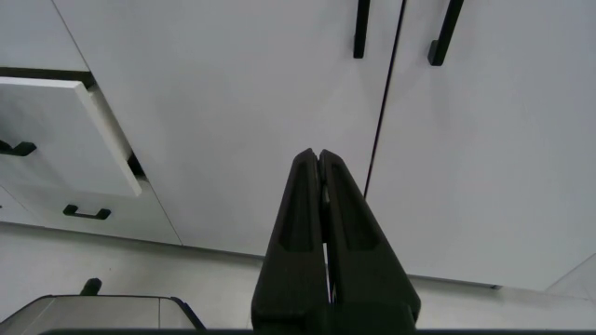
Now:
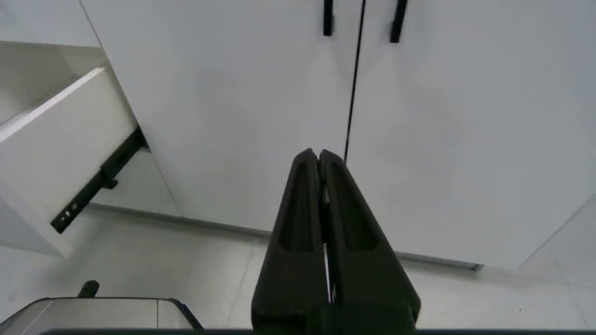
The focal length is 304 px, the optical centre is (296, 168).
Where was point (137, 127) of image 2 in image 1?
[132, 156]
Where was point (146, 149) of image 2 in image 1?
[142, 177]
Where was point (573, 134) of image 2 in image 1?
out of view
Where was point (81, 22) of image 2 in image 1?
[65, 44]
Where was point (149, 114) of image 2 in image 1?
[146, 142]
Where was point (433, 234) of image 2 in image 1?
[458, 257]
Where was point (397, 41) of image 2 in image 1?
[439, 64]
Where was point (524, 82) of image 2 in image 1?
[578, 104]
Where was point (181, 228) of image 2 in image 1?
[180, 255]
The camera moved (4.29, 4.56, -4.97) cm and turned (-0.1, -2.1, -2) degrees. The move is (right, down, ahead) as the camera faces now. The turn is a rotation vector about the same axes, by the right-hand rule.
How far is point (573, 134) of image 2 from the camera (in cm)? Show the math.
Same point in image 1: out of view, so can't triangulate
Estimated depth ≈ 39.5 cm
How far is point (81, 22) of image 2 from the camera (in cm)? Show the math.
Same point in image 1: (65, 44)
Lens distortion: small
Without the rotation = (65, 44) rotated by (0.1, 2.1, 2) degrees = (86, 39)
Shift in y = 39 − 22 = 17 px
Pixels from centre = 39 − 168 = -129 px
Depth = (focal length × move down − pixels from centre × move ahead) ÷ shift = (304 × 4.56 − (-129) × (-4.97)) ÷ 17 = (1386.24 − 641.13) ÷ 17 = 745.11 ÷ 17 = 43.8 cm
